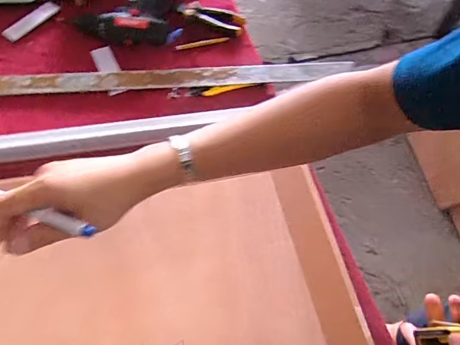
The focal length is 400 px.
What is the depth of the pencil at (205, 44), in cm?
77.1
